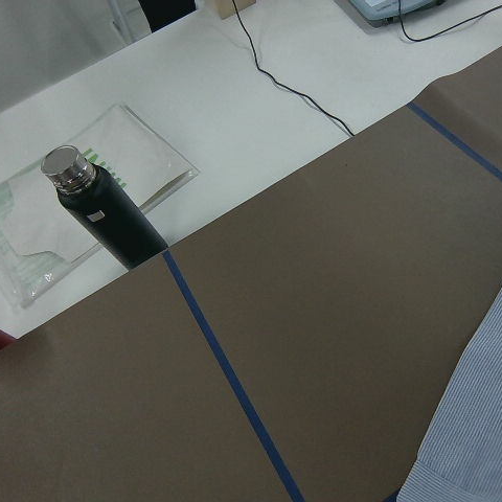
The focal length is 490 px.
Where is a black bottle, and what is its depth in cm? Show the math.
Pixel: (88, 192)
Edge pixels: (83, 225), (121, 187)
Span in pixels = √((121 − 83)² + (225 − 187)²) = 54 px
True span ≈ 6.7 cm
Distance from the camera = focal length × true span / span in pixels = 490 × 6.7 / 54 = 60.8 cm
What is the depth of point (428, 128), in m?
0.669
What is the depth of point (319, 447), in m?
0.474
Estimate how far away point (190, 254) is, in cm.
62.6
